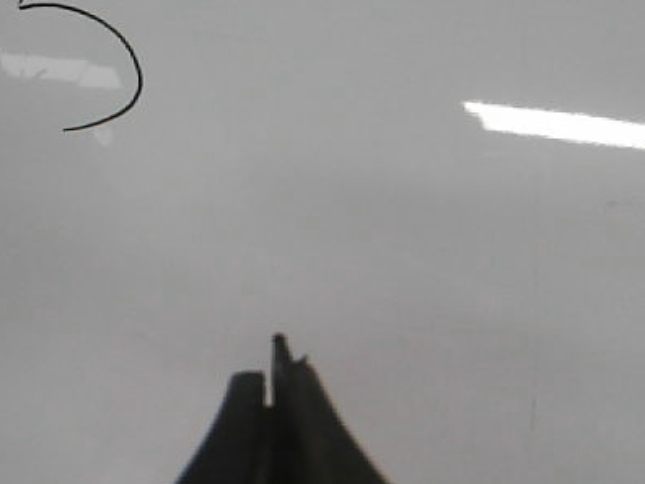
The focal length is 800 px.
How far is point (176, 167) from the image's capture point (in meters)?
0.395

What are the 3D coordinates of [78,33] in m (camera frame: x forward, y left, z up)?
(0.400, 0.125, 0.107)

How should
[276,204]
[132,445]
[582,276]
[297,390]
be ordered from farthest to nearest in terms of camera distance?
[132,445], [276,204], [582,276], [297,390]

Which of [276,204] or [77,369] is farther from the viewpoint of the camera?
[77,369]

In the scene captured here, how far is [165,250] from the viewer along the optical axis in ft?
1.315

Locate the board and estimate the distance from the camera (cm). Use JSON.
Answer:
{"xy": [479, 326], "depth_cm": 36.9}

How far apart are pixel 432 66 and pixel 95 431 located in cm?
25.2

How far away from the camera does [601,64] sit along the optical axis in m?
0.349

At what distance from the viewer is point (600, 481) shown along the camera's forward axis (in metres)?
0.364

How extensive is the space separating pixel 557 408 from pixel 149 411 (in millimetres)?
198

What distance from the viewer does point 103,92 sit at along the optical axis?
0.401m

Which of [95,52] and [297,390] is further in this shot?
[95,52]

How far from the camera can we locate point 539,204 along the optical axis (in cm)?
35.9

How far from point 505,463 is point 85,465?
0.214 meters

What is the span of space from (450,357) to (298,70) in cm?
15.0

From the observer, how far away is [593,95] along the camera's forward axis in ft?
1.150

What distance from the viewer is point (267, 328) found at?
0.392m

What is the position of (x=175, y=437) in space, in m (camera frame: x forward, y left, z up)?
(0.409, 0.075, -0.100)
